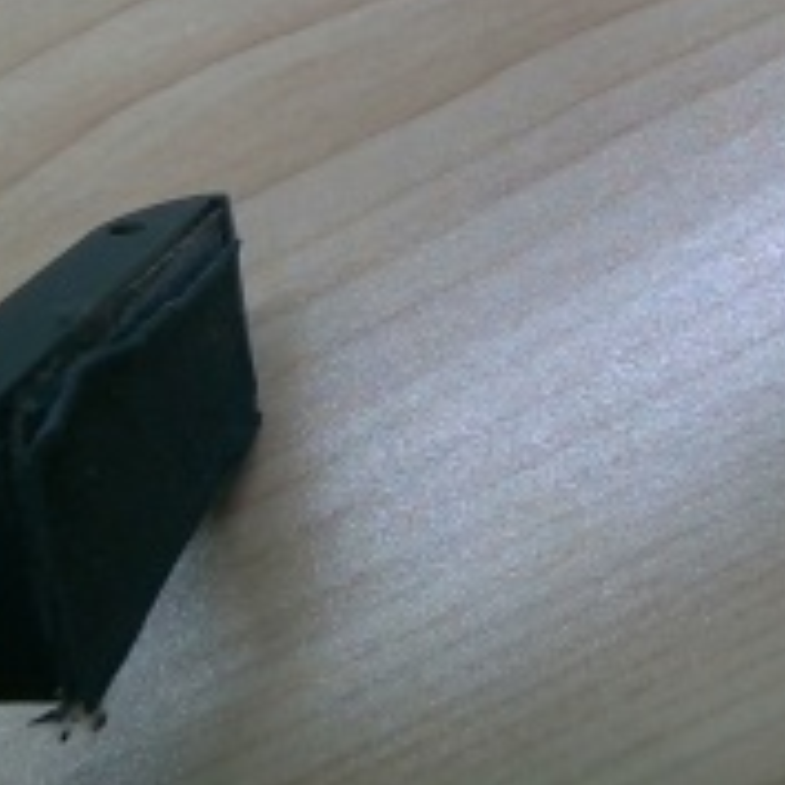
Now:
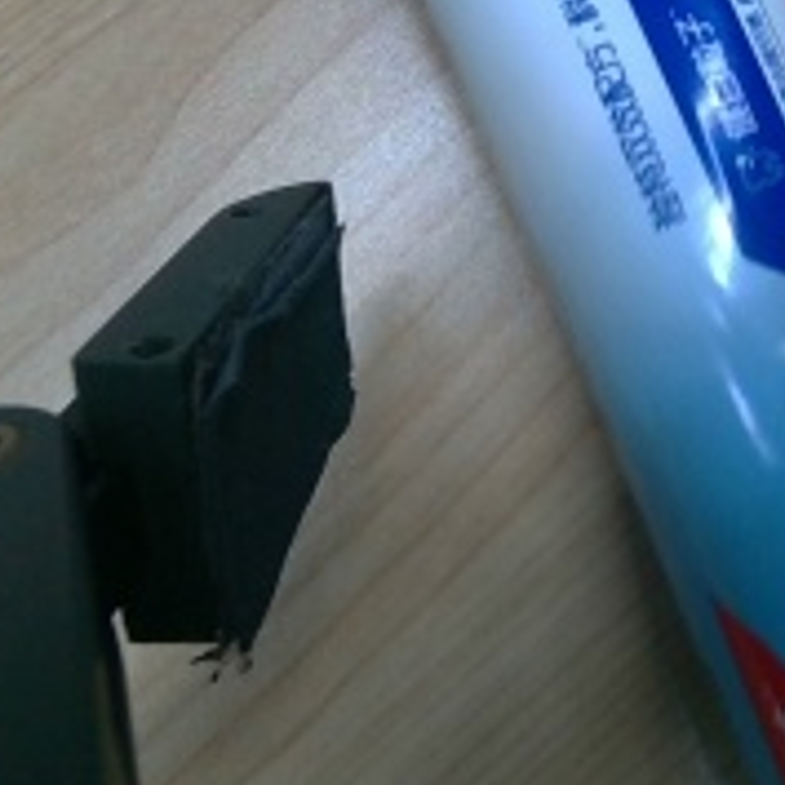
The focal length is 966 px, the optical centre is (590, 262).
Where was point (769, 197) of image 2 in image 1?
out of view
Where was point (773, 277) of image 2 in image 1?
out of view
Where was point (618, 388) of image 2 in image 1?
out of view
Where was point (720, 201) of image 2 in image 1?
out of view
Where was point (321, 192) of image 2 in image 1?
on the gripper
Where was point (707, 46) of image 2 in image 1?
out of view
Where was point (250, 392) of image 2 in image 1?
on the gripper
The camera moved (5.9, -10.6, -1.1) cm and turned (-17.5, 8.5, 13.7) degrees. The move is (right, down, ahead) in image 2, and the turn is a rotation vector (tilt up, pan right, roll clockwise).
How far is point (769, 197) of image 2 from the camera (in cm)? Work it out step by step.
Same point in image 1: out of view, so can't triangulate
Depth ~ 10.2 cm
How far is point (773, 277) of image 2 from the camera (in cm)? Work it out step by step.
Same point in image 1: out of view, so can't triangulate
Depth ~ 10.0 cm
